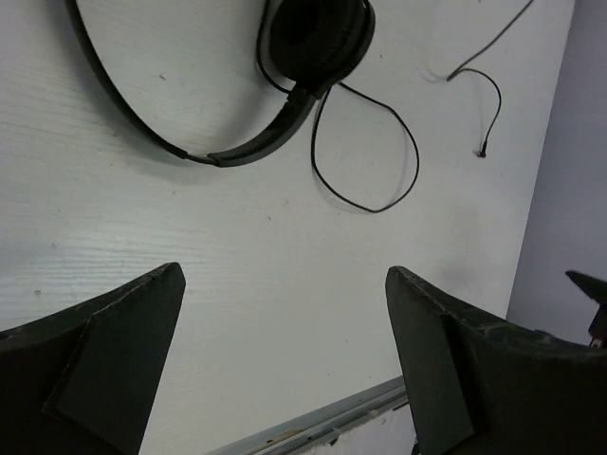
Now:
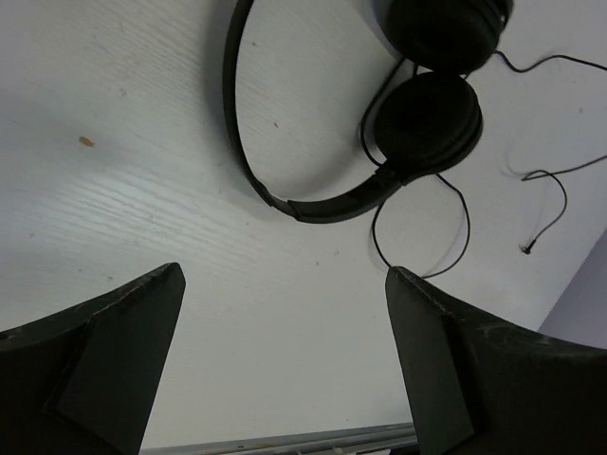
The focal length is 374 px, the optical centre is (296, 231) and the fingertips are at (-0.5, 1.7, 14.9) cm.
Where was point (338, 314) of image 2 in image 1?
[313, 267]
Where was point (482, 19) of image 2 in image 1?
out of view
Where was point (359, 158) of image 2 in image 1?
[269, 94]
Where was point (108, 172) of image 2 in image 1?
out of view
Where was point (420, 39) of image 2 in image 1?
out of view
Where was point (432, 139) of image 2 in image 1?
[327, 37]
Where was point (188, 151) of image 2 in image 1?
[71, 128]
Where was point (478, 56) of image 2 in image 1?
out of view
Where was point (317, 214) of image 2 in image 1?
[239, 155]
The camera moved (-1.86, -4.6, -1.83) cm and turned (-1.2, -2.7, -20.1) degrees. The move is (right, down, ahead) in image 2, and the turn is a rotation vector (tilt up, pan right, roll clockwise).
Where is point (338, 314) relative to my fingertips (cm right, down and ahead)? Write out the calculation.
Same point in image 1: (313, 267)
Lens distortion: small
Corrected for the turn = (313, 267) rotated by (1.2, 2.7, 20.1) degrees = (318, 266)
Shift in y = 266 - 314 = -48 px
Pixels from centre = 266 - 231 = 35 px
Depth = (focal length × move down - pixels from centre × move ahead) / shift = (374 × (-4.6) - 35 × (-1.83)) / (-48) = (-1720.4 - (-64.05)) / (-48) = -1656.35 / (-48) = 34.5 cm
Right of the camera = (x - centre x) × depth / focal length = (338 - 296) × 34.5 / 374 = 3.9 cm
Down from the camera = (y - centre y) × depth / focal length = (314 - 231) × 34.5 / 374 = 7.7 cm
From the fingertips = (right, down, depth) - fingertips = (3.9, 7.7, 34.5) - (-0.5, 1.7, 14.9) = (4.4, 6.0, 19.6) cm
Between the fingers? no
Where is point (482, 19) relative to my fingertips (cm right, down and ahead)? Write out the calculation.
Same point in image 1: out of view, so can't triangulate
Depth ≈ 20.5 cm
Right of the camera ≈ 10.4 cm
Down from the camera ≈ -11.8 cm
From the fingertips = (right, down, depth) - fingertips = (10.4, -11.8, 20.5) - (-0.5, 1.7, 14.9) = (10.9, -13.5, 5.6) cm
Between the fingers? no
